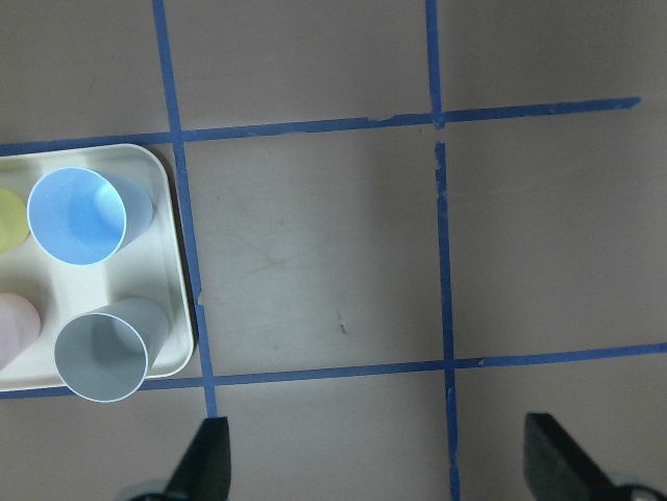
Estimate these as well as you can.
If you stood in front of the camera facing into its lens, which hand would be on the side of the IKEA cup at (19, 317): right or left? right
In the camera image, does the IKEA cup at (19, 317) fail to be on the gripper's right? yes
